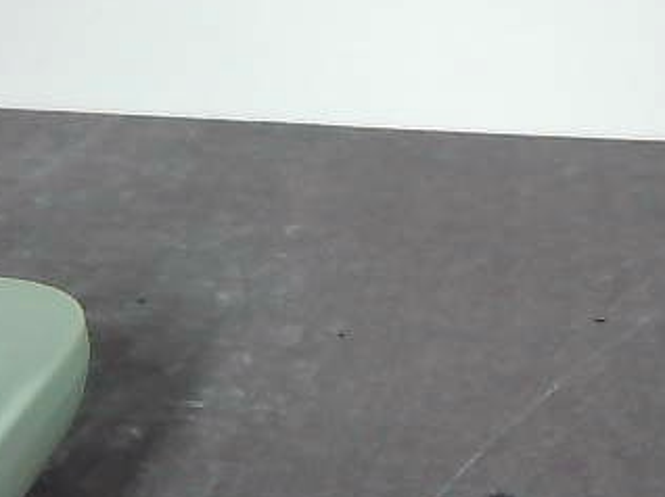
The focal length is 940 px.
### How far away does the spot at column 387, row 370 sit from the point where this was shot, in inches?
16.3 in

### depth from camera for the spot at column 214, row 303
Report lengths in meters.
0.473 m

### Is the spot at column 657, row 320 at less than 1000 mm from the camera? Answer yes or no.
yes

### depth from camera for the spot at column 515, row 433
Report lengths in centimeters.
36.8 cm

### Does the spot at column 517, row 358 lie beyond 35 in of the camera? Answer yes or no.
no

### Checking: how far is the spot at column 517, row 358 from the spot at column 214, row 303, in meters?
0.152 m

